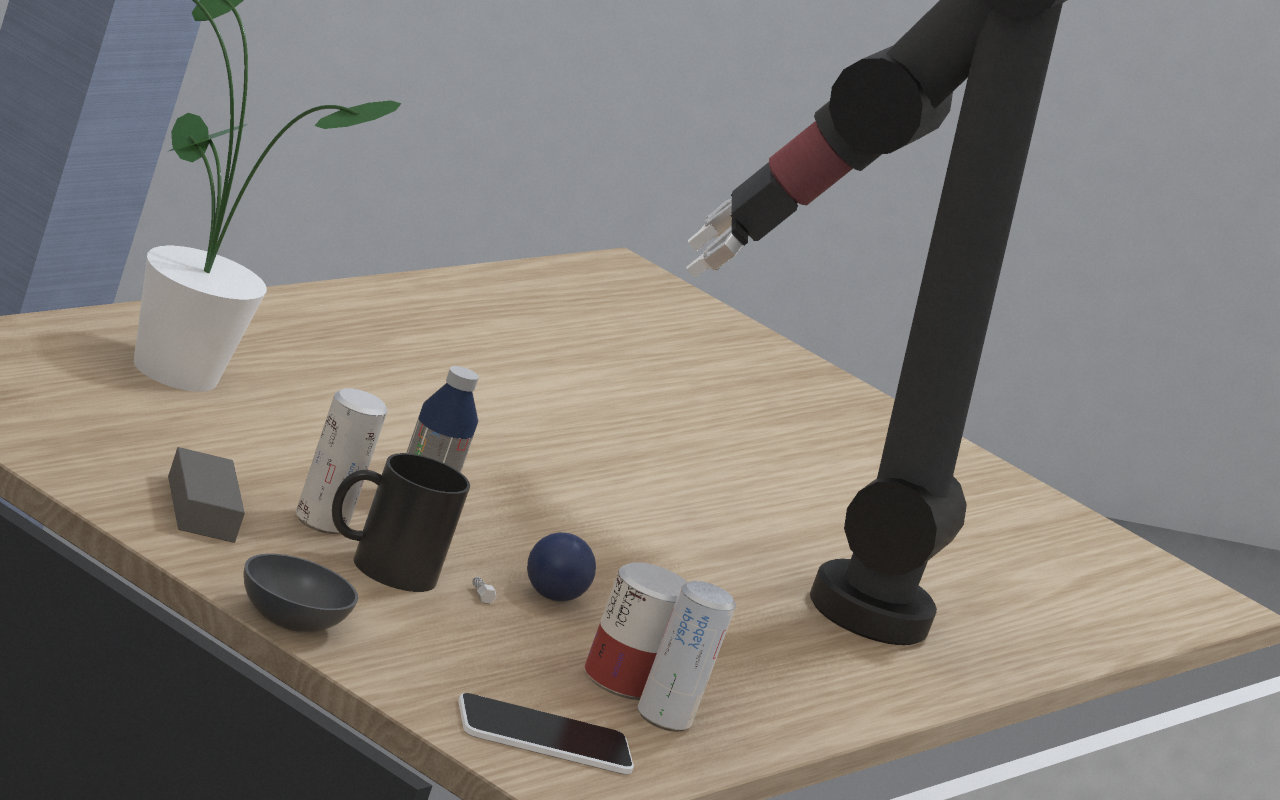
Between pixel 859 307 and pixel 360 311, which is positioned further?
pixel 859 307

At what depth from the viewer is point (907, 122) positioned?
14.278 ft

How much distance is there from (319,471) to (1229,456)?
3.644 metres

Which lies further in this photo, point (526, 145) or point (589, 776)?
point (526, 145)

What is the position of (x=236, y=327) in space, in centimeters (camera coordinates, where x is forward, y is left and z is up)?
(443.6, 40.6, 7.3)

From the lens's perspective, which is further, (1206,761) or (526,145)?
(526,145)

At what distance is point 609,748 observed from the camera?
395.6 centimetres

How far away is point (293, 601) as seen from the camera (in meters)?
4.035

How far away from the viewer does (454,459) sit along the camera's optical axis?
4.339 meters

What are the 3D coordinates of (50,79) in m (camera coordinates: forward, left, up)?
(5.279, 0.706, 0.384)

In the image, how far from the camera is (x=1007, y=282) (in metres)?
7.314

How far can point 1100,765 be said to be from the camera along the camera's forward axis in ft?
13.142

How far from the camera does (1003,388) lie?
291.33 inches

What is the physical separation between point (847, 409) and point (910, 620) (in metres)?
0.686

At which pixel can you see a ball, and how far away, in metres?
(561, 566), 4.219 metres

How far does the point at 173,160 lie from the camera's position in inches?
266.10

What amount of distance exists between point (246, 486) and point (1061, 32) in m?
3.142

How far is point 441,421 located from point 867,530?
448 mm

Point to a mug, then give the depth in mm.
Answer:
(406,520), 4134 mm
